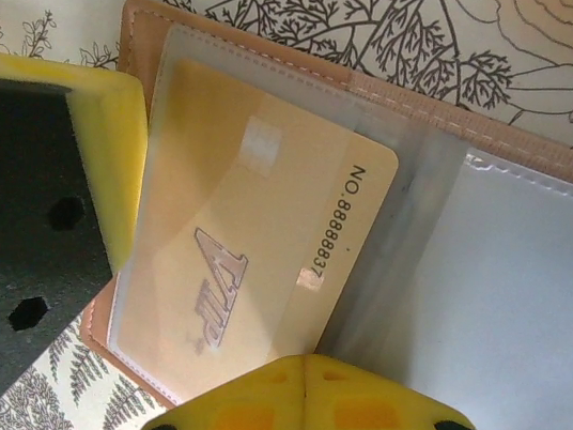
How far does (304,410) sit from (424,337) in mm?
32

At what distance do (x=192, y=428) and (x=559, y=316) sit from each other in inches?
2.55

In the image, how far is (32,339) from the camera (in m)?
0.070

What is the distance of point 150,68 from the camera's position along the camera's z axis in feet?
0.343

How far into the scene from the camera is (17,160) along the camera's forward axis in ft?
0.187

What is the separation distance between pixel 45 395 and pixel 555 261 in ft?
0.596

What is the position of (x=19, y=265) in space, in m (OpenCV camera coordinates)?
(-0.040, 0.008, 0.063)

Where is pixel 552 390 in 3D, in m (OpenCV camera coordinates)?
(0.049, 0.033, 0.075)

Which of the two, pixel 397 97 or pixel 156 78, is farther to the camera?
pixel 156 78

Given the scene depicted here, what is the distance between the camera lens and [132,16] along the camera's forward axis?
0.105 m

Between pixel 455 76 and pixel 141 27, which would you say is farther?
pixel 141 27

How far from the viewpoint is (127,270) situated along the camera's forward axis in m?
0.124

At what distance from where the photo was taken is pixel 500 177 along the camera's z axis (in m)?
0.072

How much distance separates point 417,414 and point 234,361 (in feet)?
0.186

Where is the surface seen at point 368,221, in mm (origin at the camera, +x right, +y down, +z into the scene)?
(17, 1, 84)

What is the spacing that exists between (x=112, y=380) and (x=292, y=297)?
0.273 feet

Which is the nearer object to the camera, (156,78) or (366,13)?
(366,13)

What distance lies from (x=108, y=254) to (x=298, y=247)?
1.53 inches

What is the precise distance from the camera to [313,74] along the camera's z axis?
0.278 feet

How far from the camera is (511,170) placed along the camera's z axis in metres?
0.071

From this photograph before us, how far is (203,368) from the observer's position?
0.379 feet
